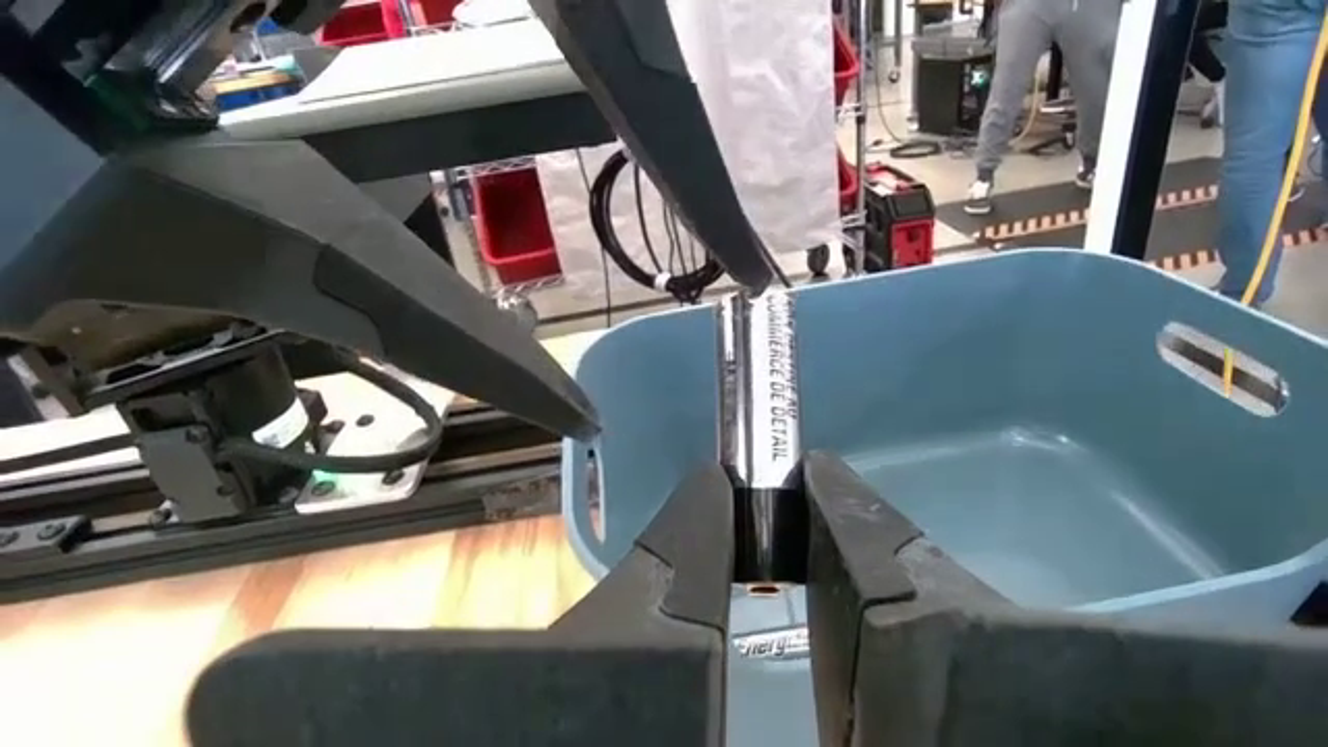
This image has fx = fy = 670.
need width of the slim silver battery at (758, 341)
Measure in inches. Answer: 0.5 inches
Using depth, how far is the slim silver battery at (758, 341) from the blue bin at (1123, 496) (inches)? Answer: 8.0 inches
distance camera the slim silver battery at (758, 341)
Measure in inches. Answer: 4.5 inches
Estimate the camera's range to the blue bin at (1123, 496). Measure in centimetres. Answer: 24.2 centimetres
